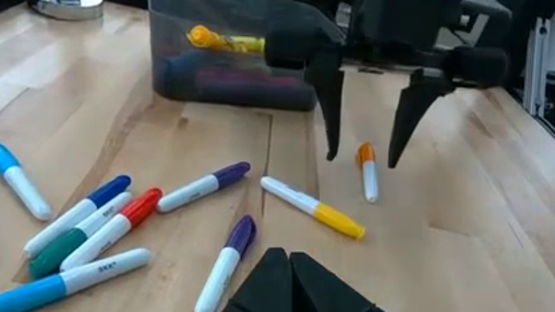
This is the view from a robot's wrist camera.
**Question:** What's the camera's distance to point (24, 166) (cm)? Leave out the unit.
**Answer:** 25.2

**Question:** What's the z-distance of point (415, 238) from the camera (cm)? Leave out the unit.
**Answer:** 26.7

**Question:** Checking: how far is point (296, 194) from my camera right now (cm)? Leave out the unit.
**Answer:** 26.8

